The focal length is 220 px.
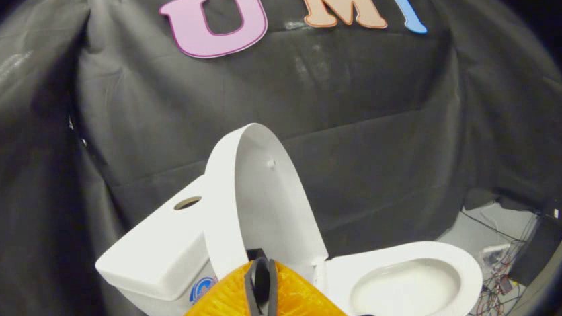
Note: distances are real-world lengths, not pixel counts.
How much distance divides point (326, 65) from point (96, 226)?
79.1cm

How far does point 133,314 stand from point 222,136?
0.56 metres

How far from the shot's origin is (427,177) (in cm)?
77.8

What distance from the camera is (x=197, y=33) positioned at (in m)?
0.48

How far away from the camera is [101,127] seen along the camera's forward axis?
45.0 cm

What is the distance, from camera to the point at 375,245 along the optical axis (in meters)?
0.77

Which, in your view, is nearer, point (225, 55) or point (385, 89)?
point (225, 55)

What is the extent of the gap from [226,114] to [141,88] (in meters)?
0.26

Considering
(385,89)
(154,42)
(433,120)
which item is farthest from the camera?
(433,120)

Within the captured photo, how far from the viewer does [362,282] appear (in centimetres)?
40.8

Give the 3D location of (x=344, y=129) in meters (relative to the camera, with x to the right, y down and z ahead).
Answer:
(0.196, -0.104, 0.659)

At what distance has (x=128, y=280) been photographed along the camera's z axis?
5.52 inches

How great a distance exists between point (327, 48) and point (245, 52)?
0.24 metres

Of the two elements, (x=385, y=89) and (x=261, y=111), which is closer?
(x=261, y=111)

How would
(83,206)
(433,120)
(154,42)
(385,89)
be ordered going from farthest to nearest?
(433,120)
(385,89)
(154,42)
(83,206)

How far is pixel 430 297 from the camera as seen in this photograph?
320mm

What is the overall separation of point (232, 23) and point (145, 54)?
0.844ft

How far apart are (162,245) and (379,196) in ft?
2.40

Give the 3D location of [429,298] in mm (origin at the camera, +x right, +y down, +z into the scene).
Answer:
(363, 360, 318)

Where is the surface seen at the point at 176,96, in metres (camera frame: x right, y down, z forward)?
(-0.272, -0.194, 0.519)

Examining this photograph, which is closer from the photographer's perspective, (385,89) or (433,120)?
(385,89)

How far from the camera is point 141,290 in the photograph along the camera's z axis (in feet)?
0.46

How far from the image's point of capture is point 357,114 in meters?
0.66
